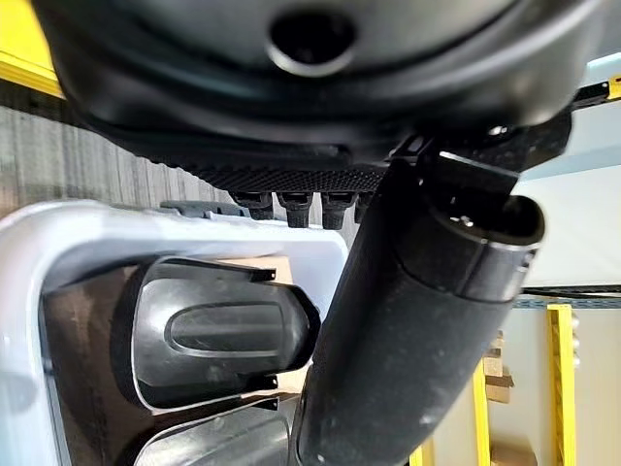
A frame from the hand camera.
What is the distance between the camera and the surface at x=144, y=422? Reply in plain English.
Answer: Approximately 244 millimetres.
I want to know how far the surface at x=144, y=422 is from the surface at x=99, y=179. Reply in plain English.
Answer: Roughly 493 millimetres.
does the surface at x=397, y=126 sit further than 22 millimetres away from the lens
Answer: yes
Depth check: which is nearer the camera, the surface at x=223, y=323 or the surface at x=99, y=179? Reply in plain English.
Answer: The surface at x=223, y=323, it seems.
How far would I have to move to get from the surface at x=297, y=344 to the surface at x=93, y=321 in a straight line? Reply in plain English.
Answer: Straight line: 217 millimetres.
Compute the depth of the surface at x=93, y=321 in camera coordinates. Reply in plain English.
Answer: It's roughly 254 millimetres from the lens.
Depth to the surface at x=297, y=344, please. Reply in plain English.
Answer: Maybe 382 millimetres.
